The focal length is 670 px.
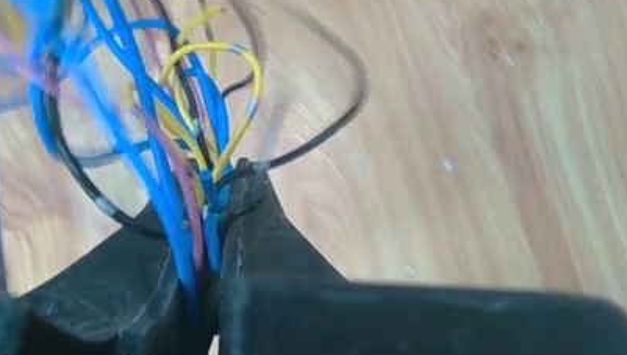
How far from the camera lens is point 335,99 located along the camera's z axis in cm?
31.2

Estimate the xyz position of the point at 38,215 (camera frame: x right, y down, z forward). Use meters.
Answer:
(-0.148, 0.020, 0.352)

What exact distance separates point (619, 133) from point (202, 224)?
22.3 cm

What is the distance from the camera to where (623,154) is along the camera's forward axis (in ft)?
0.92

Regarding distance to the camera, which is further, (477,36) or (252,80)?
(252,80)

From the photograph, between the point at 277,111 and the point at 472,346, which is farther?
the point at 277,111

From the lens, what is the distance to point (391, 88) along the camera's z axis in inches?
12.01

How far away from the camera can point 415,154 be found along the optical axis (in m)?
0.30

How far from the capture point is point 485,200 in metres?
0.29

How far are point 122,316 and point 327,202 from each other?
243 millimetres

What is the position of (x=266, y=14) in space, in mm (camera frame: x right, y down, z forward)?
(-23, -80, 323)

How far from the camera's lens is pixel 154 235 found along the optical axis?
0.325ft

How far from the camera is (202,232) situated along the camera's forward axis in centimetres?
10.4

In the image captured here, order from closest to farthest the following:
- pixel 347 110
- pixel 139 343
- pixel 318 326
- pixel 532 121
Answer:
pixel 318 326
pixel 139 343
pixel 532 121
pixel 347 110

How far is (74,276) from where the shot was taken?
0.08m

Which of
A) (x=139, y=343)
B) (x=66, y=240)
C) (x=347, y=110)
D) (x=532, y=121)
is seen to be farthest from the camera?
(x=66, y=240)

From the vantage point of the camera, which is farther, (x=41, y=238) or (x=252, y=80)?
(x=41, y=238)

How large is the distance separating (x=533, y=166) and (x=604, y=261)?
0.145ft

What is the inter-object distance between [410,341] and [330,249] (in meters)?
0.28

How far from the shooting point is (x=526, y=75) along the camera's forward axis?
0.29 m

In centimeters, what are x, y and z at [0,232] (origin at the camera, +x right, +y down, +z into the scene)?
(-17.2, 3.1, 35.8)

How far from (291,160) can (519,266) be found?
0.349ft

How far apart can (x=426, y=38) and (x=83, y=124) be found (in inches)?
7.27
